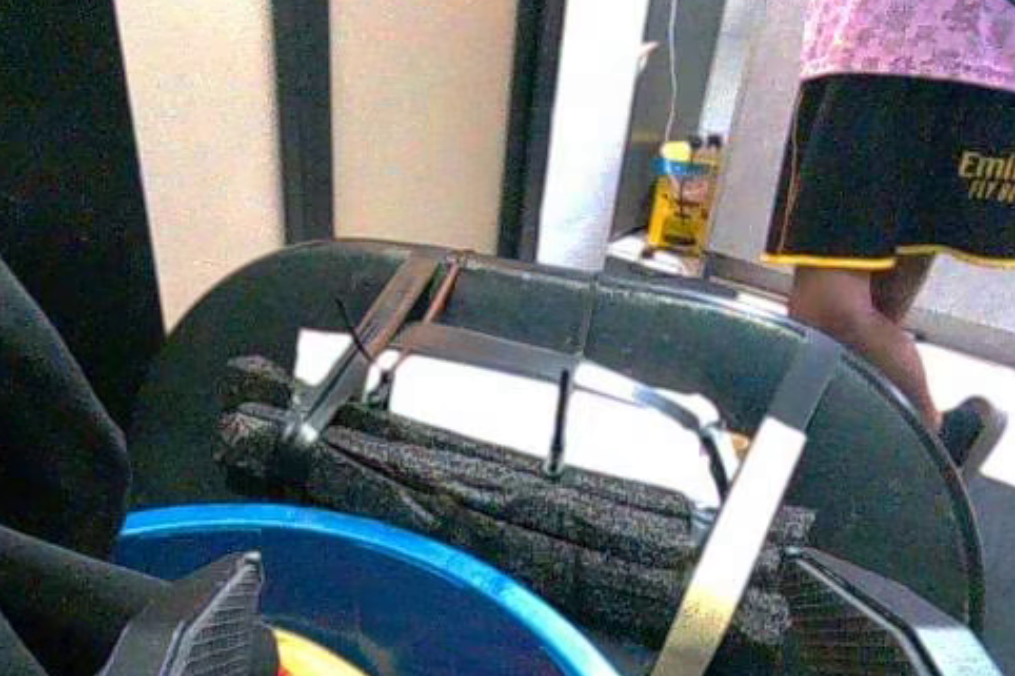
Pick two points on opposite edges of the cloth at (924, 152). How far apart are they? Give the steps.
True span ~ 19.3 cm
Opposite edges: (917, 252), (930, 80)
Span in the image = sqrt((930 - 917)**2 + (252 - 80)**2) = 172 px
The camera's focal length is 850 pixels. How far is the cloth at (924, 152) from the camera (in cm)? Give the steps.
Distance from the camera = focal length * true span / span in the image = 850 * 19.3 / 172 = 95.4 cm
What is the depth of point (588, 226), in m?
1.140
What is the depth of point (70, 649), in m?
0.141
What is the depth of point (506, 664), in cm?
31.3
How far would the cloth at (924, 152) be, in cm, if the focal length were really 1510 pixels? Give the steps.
Distance from the camera = focal length * true span / span in the image = 1510 * 19.3 / 172 = 169.4 cm
